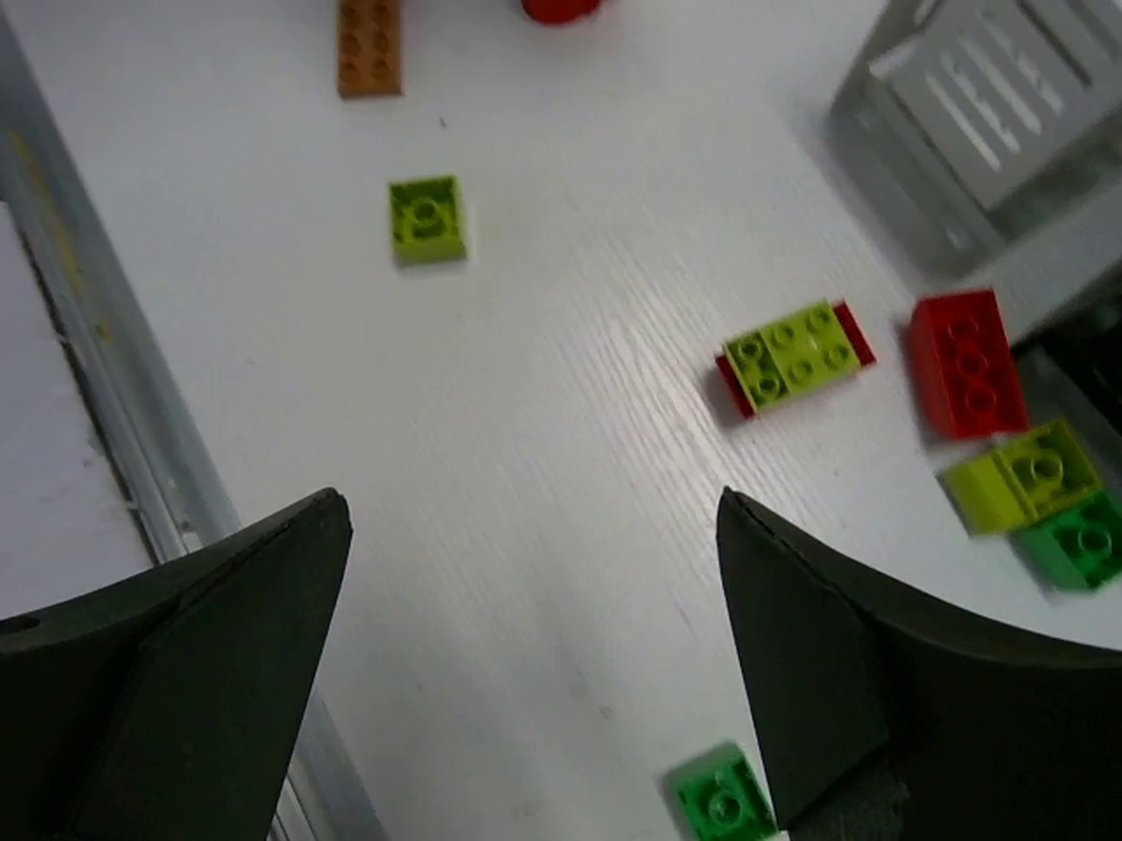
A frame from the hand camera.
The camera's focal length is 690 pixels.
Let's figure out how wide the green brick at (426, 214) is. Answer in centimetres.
3.3 cm

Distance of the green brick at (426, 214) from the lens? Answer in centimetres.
32.3 cm

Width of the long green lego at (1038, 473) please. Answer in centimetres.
3.2 cm

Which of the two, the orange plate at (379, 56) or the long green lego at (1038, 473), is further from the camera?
the orange plate

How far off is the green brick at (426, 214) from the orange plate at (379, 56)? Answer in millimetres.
93 mm

